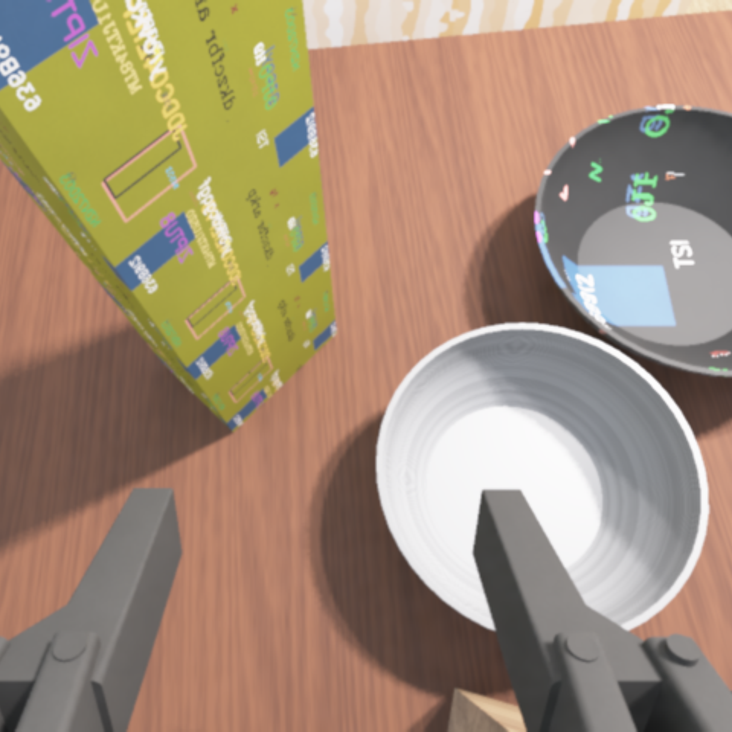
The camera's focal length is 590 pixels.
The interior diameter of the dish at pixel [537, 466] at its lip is 12 cm.
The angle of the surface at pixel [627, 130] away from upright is 29 deg.
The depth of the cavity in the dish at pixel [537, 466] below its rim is 4 cm.
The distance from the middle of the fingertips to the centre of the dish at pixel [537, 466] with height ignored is 8 cm.
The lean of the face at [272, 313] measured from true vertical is 0 deg.
